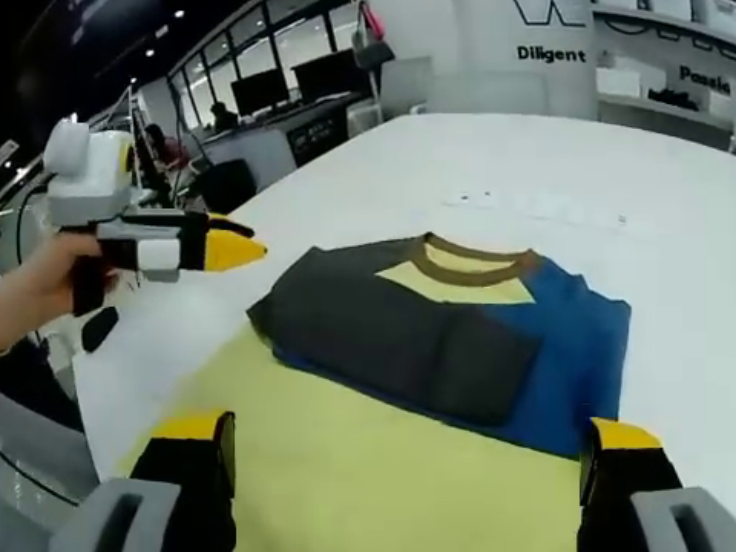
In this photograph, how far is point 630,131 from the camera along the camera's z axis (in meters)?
0.588

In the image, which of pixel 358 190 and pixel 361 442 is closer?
pixel 361 442

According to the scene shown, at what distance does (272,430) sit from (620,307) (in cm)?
31.1

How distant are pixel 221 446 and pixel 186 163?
3.789 metres

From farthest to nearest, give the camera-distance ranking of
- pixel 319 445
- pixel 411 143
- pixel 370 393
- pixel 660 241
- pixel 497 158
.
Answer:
pixel 411 143, pixel 497 158, pixel 660 241, pixel 370 393, pixel 319 445

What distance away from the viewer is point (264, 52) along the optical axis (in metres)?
3.545

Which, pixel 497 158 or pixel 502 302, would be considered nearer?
pixel 502 302

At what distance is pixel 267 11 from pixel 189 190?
103.43 inches

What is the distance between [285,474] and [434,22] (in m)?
2.619

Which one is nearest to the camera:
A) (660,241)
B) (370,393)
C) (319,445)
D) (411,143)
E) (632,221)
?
(319,445)

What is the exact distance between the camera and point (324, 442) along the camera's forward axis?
0.707ft

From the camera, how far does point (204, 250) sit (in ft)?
0.734

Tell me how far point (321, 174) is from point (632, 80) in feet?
6.044

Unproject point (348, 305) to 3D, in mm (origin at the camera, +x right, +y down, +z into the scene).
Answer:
(-19, 29, 315)

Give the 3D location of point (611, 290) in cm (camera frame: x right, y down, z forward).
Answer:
(23.2, 1.5, 24.7)

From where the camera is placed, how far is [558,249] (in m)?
0.313

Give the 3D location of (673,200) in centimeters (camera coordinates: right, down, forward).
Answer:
(47.0, -11.9, 32.3)

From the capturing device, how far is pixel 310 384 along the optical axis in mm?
261

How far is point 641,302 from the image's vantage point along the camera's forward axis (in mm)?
223

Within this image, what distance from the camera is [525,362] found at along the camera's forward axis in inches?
8.57

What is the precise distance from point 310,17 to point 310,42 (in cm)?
33.3

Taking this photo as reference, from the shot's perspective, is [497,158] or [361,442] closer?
[361,442]

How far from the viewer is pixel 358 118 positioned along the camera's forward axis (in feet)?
7.091
